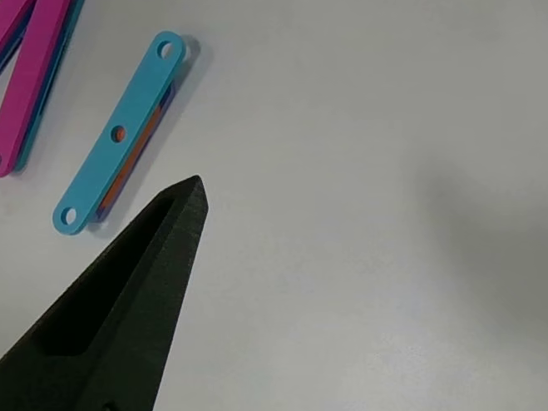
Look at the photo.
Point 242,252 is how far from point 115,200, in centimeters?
Roughly 8.2cm in a straight line.
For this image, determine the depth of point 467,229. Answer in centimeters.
About 22.4cm from the camera.
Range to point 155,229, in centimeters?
Roughly 10.7cm.
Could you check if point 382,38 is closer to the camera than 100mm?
No.
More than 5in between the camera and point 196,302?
Yes.
